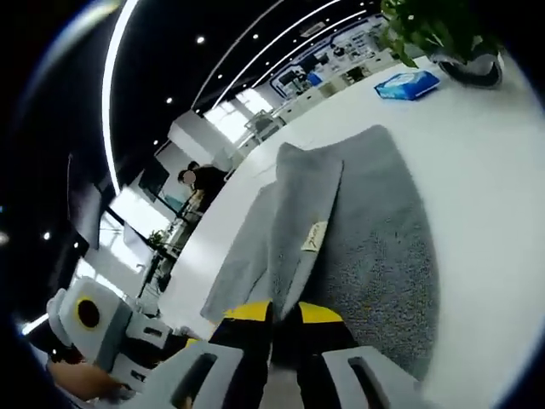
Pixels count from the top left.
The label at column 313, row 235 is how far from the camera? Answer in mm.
roughly 176mm
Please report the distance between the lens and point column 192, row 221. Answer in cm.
roughly 202.9cm
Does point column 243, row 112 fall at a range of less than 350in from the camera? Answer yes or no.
yes
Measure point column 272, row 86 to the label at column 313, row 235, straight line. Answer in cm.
roughly 725.3cm
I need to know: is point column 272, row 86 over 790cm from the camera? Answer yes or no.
no
